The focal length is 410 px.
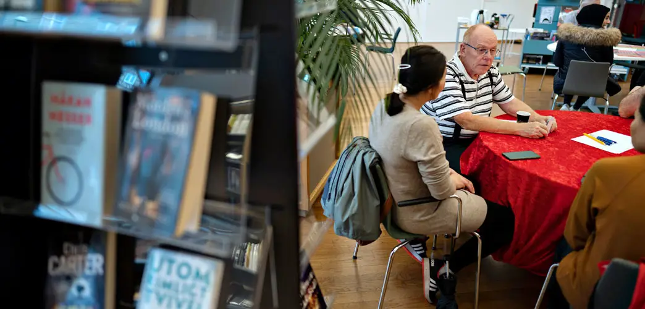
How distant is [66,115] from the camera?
2.24 ft

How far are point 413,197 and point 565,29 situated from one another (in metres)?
3.76

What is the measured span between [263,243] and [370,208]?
101 centimetres

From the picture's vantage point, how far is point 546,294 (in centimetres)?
217

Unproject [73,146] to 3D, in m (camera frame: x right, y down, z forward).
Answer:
(-0.41, -0.01, 0.68)

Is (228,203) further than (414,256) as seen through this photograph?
No

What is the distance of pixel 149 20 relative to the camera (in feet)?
1.91

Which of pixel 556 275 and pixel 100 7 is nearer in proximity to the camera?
pixel 100 7

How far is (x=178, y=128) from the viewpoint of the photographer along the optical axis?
0.61 metres

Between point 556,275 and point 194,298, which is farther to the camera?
point 556,275

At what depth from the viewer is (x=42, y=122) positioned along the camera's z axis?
70 centimetres

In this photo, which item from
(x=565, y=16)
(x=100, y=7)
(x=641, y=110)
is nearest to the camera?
(x=100, y=7)

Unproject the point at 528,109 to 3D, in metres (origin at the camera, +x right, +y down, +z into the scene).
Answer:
(1.30, -0.29, 2.57)

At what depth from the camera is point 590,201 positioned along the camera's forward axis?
136 centimetres

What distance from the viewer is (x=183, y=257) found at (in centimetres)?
75

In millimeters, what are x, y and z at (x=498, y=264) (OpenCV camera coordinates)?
(1053, 655, 2441)

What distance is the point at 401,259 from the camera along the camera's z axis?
249 centimetres

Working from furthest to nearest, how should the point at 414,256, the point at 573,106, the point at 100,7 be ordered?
the point at 573,106 > the point at 414,256 > the point at 100,7

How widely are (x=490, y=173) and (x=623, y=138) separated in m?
0.73

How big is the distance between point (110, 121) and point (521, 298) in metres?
2.21

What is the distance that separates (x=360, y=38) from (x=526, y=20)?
10734 millimetres

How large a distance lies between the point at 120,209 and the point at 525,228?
6.08 ft

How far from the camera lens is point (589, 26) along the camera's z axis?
14.1 feet
